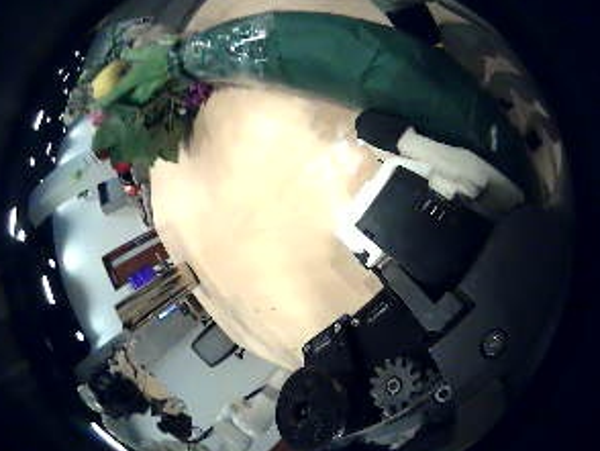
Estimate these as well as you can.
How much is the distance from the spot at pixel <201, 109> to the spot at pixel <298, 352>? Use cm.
It's about 43.0 cm.
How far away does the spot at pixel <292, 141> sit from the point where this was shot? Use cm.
10.6 cm from the camera.
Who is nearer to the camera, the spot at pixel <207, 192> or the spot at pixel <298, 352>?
The spot at pixel <207, 192> is the nearer one.
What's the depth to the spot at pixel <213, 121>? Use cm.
About 13.6 cm.
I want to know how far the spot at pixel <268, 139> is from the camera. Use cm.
Roughly 11.4 cm.
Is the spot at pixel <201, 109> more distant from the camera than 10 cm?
yes
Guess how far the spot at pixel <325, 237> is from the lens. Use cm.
Roughly 12.4 cm from the viewpoint.
